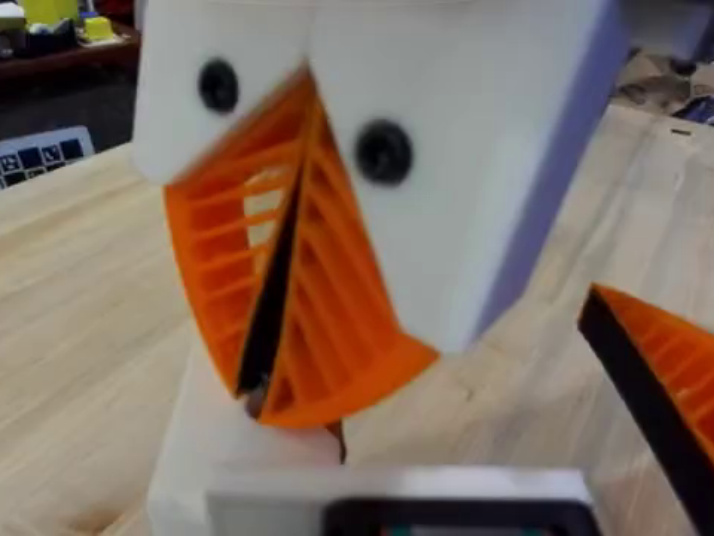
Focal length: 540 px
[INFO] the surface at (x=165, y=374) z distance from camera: 37.6 centimeters.
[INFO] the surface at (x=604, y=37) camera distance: 7.9 centimeters.
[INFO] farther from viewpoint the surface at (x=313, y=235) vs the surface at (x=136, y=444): The surface at (x=136, y=444).
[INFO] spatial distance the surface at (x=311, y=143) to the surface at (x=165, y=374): 31.1 centimeters.
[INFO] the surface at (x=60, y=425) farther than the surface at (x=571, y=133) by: 25.0 centimeters.
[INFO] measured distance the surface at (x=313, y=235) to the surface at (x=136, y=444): 27.3 centimeters.
